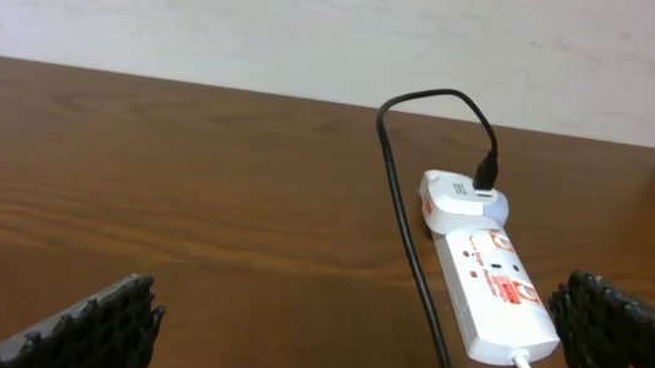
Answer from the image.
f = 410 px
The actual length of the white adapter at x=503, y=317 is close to 6.3in.
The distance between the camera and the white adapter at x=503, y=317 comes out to 11.0in.
